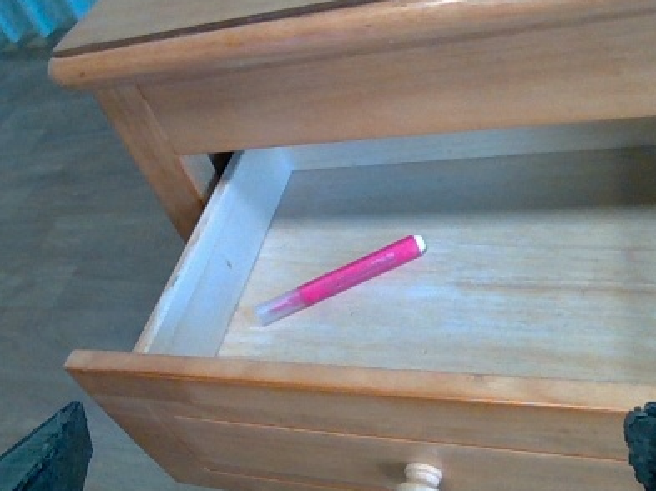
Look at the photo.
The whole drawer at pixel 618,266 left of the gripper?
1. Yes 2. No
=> 2.
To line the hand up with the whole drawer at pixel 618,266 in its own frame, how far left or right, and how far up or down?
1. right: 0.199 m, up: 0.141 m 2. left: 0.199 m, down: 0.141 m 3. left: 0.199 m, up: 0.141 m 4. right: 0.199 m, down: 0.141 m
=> 4.
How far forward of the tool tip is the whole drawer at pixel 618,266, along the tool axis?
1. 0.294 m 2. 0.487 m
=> 1.
